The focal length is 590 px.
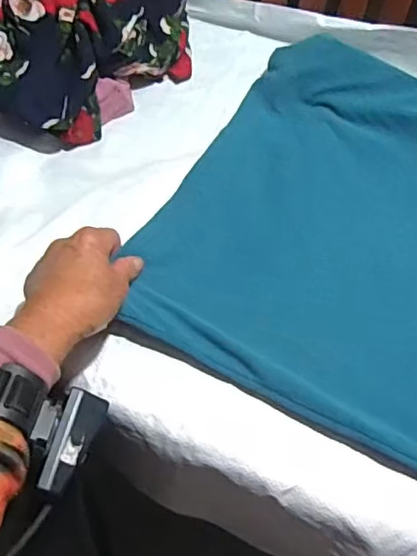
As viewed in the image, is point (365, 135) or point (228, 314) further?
point (365, 135)

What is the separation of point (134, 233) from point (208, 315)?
0.340 ft

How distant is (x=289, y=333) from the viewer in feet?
1.66

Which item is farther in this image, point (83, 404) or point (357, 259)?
point (357, 259)

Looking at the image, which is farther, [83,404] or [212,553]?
[212,553]

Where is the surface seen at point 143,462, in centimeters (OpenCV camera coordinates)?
(-5.9, 16.8, 54.6)

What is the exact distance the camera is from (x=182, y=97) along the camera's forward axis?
0.65 meters

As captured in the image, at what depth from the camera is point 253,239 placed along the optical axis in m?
0.55

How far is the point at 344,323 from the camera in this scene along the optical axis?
516 millimetres

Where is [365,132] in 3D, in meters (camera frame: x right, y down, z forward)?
(0.163, -0.152, 0.611)

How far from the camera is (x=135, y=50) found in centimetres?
61.6

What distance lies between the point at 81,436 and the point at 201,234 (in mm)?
223

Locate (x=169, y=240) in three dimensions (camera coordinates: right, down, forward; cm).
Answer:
(-3.6, -3.4, 53.2)

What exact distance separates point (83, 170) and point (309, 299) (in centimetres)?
25.6

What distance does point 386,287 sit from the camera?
0.54 meters

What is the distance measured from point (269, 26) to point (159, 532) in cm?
67.7

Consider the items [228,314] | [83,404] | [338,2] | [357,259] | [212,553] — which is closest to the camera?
[83,404]

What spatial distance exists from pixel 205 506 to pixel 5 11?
52.8cm

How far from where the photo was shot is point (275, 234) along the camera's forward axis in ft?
1.84

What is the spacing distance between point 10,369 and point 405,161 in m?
0.43

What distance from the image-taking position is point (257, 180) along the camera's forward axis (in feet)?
1.94

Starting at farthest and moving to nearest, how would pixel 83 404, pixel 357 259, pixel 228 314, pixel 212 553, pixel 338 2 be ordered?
1. pixel 212 553
2. pixel 338 2
3. pixel 357 259
4. pixel 228 314
5. pixel 83 404

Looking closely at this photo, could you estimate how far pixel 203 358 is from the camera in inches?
19.17
